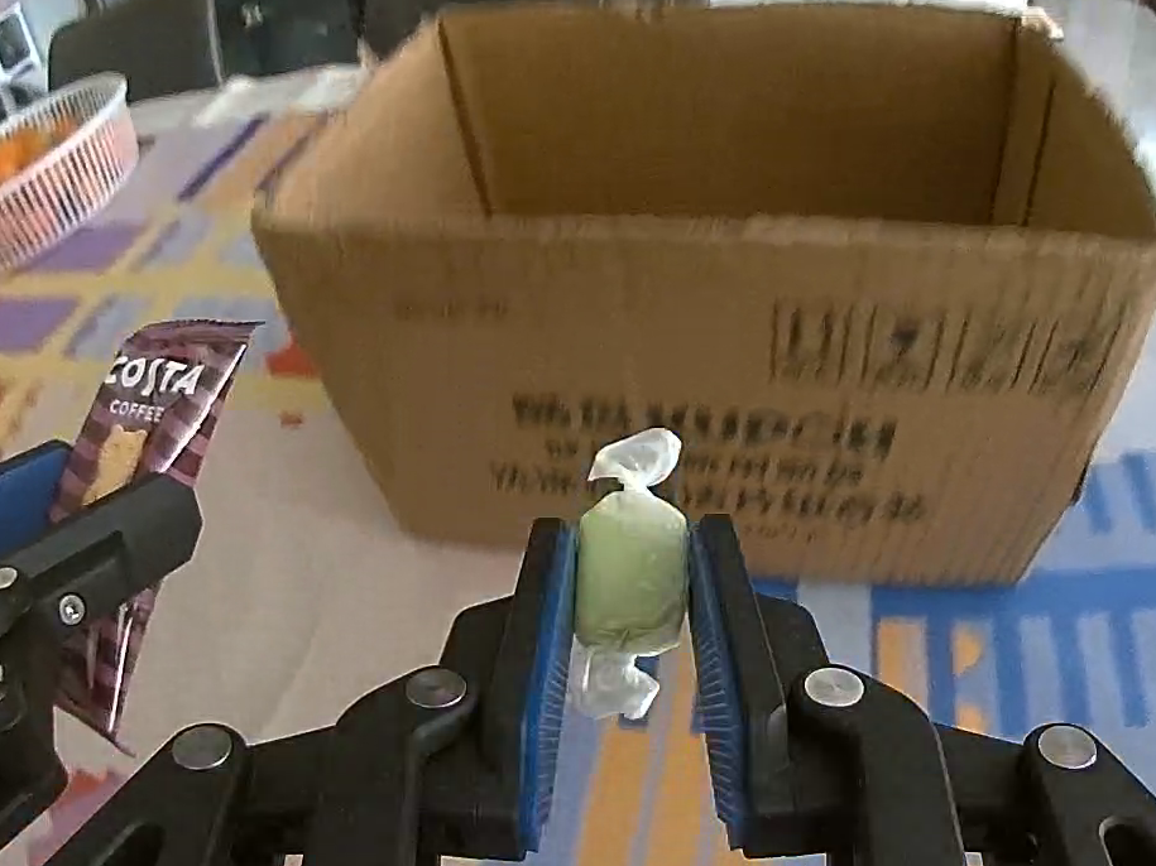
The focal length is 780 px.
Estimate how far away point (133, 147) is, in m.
0.615
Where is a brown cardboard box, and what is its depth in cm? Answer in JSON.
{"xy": [868, 250], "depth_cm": 15.5}
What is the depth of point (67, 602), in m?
0.094
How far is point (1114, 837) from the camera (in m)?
0.047
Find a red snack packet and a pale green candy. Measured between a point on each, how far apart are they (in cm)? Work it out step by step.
Red snack packet: pixel (166, 386), depth ≈ 13.8 cm
Pale green candy: pixel (629, 534), depth ≈ 11.2 cm
Difference across the image ≈ 9.6 cm
Depth difference = 13.8 − 11.2 = 2.6 cm
Straight-line distance = √(difference across the image² + depth difference²) = √(9.6² + 2.6²) = 9.9 cm
